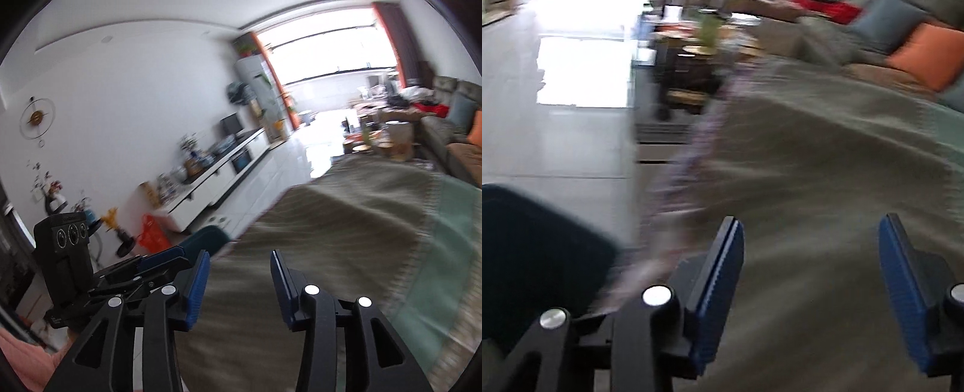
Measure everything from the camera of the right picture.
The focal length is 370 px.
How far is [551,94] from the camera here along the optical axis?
5.259 ft

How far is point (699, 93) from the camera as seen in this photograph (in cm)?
99.0

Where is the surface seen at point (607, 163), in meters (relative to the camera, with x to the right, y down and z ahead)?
(-0.432, -0.105, 1.322)

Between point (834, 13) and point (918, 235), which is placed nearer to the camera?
point (918, 235)

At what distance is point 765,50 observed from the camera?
104.9 centimetres

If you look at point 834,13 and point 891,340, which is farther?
point 834,13

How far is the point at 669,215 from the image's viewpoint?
0.209 meters

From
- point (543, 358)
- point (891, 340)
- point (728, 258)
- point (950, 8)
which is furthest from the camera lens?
point (950, 8)

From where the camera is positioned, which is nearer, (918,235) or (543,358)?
(543,358)

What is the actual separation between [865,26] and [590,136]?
1663 mm

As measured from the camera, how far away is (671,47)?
0.986 meters

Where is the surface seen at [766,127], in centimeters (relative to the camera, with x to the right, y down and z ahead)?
(3.3, -5.1, 27.3)

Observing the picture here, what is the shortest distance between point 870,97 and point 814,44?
1.695 metres

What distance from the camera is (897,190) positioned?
26.1 cm

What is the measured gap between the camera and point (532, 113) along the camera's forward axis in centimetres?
145.7

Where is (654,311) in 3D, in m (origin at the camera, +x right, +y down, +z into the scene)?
(-0.016, 0.025, 0.079)

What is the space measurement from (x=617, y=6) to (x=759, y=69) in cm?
288.4

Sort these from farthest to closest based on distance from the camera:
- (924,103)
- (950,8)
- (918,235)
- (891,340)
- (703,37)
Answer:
(950,8)
(703,37)
(924,103)
(918,235)
(891,340)

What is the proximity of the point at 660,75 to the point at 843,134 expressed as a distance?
0.847 meters

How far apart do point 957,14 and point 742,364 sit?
217.2 cm

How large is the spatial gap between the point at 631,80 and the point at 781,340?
3.466ft

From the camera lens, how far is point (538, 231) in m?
0.266

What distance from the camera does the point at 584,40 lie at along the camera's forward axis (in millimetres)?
2136
